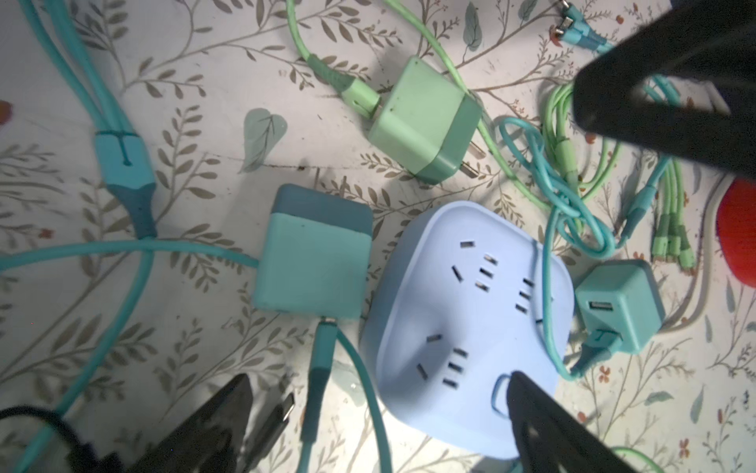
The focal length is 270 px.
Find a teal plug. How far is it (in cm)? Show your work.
Position in the image: (314, 254)
Opposite edges: (264, 244), (368, 261)
Apparent span = √((368 - 264)² + (261 - 244)²) = 105 px
True span ≈ 3.9 cm
Depth = focal length · true span / apparent span = 270 · 3.9 / 105 = 10.0 cm
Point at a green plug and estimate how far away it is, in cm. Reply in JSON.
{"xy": [421, 119], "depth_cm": 12.5}
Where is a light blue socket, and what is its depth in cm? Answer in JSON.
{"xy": [470, 328], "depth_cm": 11.9}
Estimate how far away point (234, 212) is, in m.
0.12
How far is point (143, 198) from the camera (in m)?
0.10
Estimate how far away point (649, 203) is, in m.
0.20
